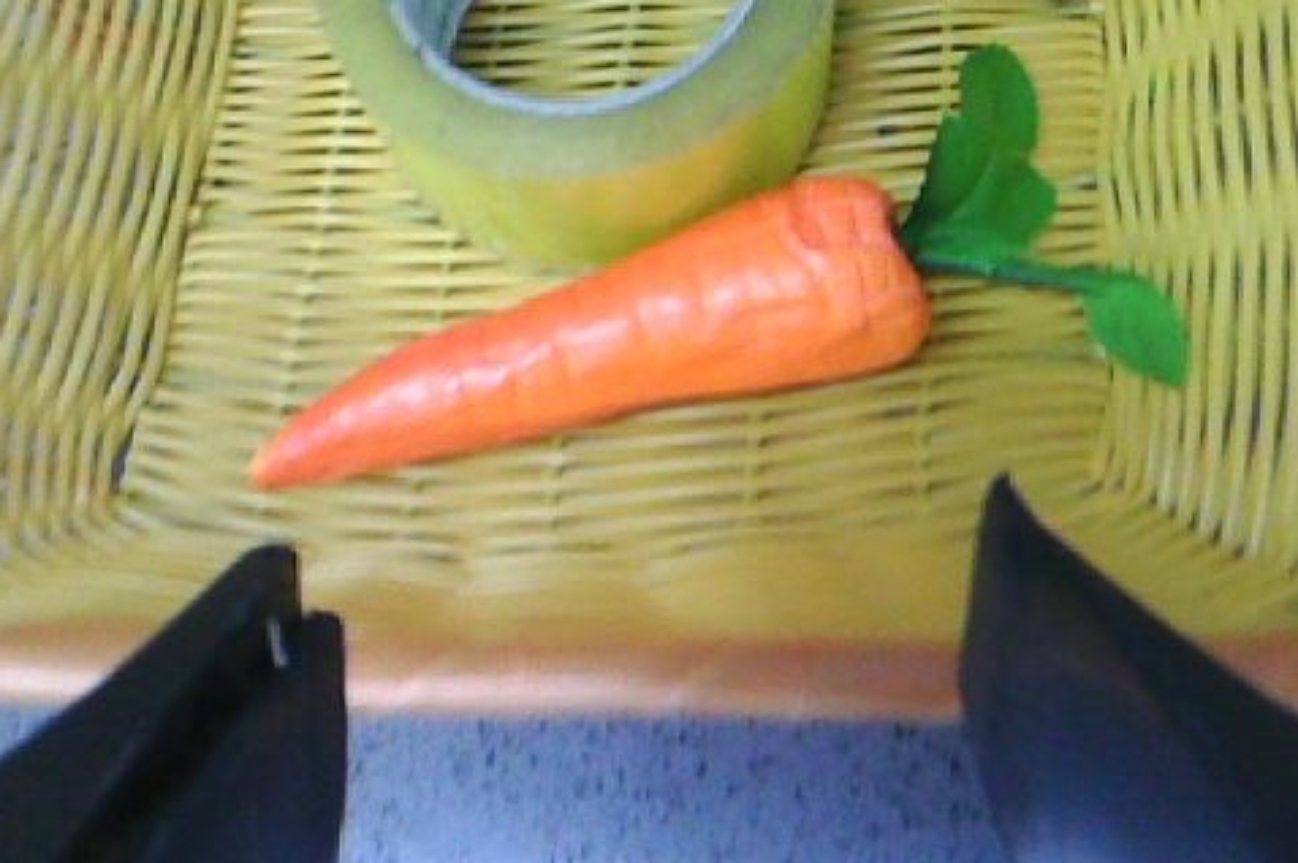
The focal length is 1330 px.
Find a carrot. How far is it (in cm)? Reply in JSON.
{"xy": [794, 286], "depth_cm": 26.0}
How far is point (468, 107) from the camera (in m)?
0.27
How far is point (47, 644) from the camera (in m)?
0.22
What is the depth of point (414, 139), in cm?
26.4
